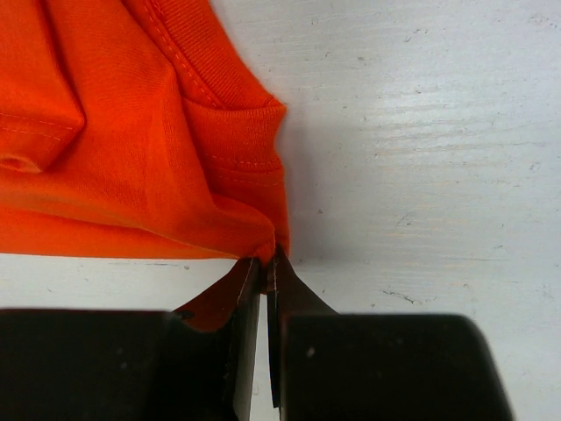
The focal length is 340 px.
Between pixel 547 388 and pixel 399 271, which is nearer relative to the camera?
pixel 399 271

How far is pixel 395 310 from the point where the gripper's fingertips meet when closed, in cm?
6.9

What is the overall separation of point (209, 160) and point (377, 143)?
0.203 ft

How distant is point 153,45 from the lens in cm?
11.6

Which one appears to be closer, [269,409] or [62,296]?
[269,409]

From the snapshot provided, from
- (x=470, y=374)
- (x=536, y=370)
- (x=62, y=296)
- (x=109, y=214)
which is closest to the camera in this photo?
(x=470, y=374)

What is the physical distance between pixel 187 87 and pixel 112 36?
0.095 ft

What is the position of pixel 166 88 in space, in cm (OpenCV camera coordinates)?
(-4.0, -4.5, 12.0)

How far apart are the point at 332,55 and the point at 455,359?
0.332 feet

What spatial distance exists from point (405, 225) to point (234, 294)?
8.0 centimetres

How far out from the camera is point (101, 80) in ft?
0.40

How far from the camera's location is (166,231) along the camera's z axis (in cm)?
14.1

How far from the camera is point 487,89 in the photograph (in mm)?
108

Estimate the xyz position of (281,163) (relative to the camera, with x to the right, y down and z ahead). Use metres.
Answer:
(0.000, -0.020, 0.131)

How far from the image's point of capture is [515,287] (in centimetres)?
14.6

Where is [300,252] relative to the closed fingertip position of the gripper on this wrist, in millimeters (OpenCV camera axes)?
(15, 0, 3)

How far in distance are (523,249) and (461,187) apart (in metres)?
0.04

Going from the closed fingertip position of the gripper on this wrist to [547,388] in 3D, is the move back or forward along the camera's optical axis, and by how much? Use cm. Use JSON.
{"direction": "forward", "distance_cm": 2.6}

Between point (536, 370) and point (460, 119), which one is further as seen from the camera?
point (536, 370)

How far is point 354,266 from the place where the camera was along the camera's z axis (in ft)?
0.50

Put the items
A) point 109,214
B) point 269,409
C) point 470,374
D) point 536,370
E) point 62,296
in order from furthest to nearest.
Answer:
1. point 62,296
2. point 536,370
3. point 109,214
4. point 269,409
5. point 470,374

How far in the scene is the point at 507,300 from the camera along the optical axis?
150mm

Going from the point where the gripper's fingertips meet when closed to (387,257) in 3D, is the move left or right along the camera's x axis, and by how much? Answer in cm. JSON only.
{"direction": "right", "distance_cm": 5.2}

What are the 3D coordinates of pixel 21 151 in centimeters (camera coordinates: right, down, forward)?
(-9.6, -2.4, 12.6)

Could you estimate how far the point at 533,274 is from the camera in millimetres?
142

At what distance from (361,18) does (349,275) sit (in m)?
0.10

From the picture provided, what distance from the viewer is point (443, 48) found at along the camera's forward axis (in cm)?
10.4
